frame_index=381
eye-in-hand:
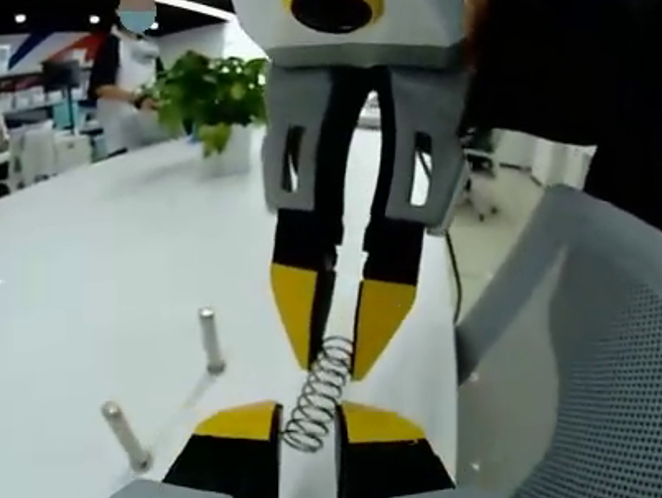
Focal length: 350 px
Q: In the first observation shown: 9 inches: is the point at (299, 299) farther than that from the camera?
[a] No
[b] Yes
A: a
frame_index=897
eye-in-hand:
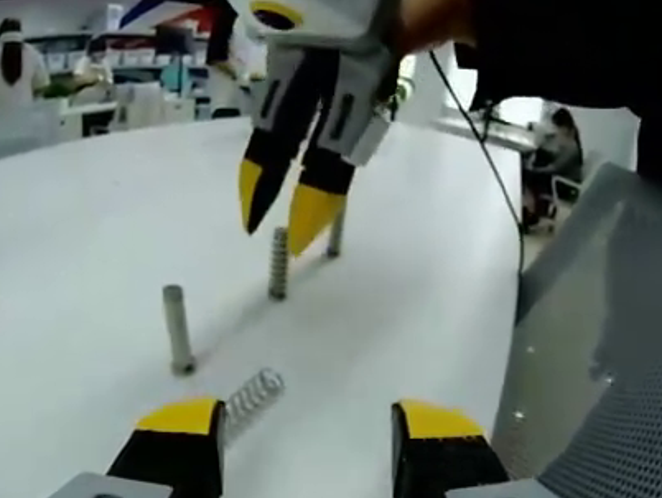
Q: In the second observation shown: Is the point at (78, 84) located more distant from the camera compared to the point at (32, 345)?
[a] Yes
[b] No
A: a
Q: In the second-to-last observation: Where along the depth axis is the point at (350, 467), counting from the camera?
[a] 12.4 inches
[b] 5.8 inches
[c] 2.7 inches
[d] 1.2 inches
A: c
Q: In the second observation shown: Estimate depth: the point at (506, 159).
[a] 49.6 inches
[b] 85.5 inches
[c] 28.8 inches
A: a
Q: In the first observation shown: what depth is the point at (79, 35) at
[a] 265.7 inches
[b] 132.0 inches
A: b
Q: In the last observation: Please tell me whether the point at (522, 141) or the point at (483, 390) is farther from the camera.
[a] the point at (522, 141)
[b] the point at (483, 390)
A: a
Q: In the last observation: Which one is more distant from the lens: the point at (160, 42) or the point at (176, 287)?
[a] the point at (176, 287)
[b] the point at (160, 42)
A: b
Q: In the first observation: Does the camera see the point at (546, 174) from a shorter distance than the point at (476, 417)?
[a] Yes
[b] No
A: b
